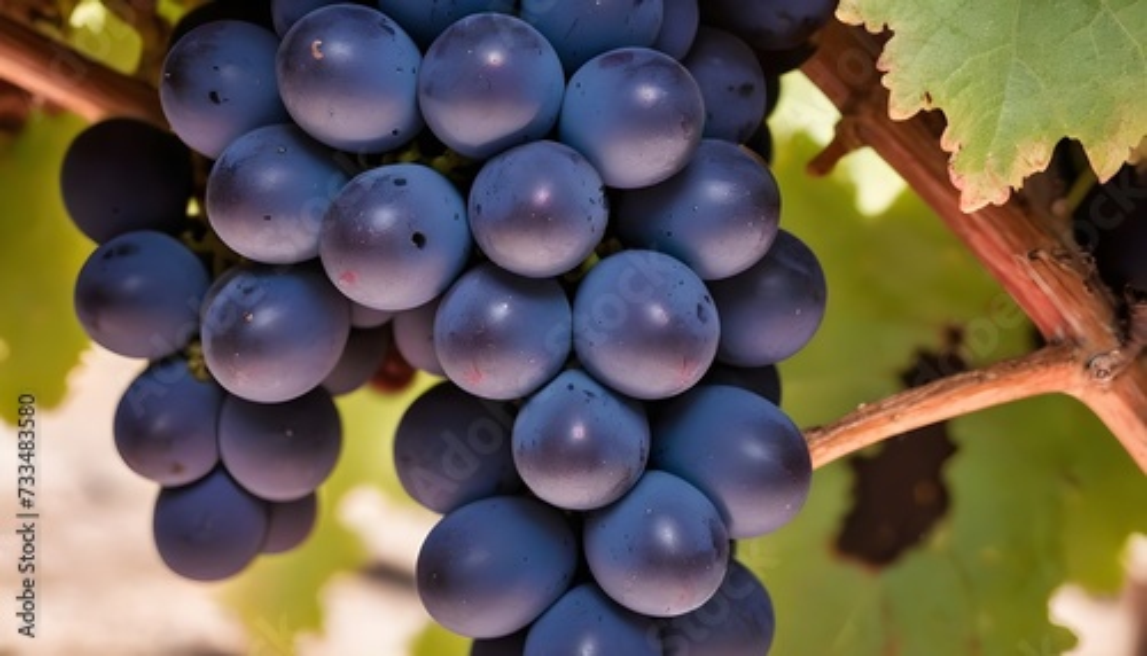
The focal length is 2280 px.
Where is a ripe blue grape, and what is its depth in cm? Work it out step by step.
Position in the image: (496, 565)
Edge pixels: (423, 599), (572, 530)
Size in the image = sqrt((572 - 423)**2 + (599 - 530)**2) = 164 px
True size ~ 1.8 cm
Depth = focal length * true size / size in the image = 2280 * 1.8 / 164 = 25.0 cm
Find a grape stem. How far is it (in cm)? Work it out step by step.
Position in the image: (950, 400)
Edge pixels: (808, 443), (1083, 363)
Size in the image = sqrt((1083 - 808)**2 + (443 - 363)**2) = 286 px
True size ~ 3.7 cm
Depth = focal length * true size / size in the image = 2280 * 3.7 / 286 = 29.5 cm
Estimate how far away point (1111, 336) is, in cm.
29.2
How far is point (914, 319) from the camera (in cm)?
34.2
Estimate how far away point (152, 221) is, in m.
0.30
